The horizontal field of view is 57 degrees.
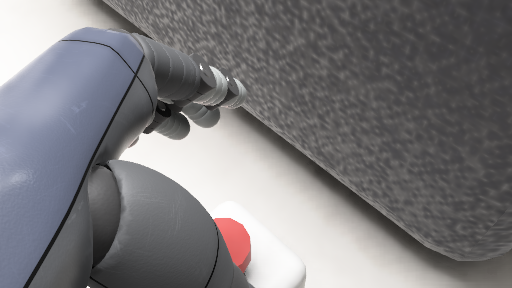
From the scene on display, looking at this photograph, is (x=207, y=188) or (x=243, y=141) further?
(x=243, y=141)

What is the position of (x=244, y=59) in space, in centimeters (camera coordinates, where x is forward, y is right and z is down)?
(45.7, -1.1, -8.3)

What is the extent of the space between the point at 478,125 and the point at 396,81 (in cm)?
6.0

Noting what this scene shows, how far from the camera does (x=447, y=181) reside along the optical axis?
348 mm

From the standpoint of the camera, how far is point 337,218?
1.625 feet

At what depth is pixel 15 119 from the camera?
0.09m

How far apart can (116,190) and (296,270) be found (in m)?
0.26

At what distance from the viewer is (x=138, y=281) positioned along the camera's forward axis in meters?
0.10

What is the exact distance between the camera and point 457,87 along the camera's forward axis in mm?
286

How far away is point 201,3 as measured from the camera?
1.479 ft

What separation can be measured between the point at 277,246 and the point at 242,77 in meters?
0.20

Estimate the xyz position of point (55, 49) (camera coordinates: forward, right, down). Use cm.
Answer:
(11.8, -5.1, -2.4)

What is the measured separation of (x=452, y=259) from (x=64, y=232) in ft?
1.50

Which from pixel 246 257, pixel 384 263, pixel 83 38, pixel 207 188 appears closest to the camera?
pixel 83 38

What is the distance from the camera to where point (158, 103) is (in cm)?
21.7

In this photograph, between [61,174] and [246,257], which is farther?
[246,257]

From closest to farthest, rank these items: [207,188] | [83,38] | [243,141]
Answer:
[83,38] < [207,188] < [243,141]

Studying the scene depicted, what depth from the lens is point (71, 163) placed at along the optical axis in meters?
0.09

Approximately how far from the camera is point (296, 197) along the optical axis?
511 mm

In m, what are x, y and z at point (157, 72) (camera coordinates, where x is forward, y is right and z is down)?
(0.149, -0.031, -0.023)

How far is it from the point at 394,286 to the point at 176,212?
400mm

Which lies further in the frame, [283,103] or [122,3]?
[122,3]
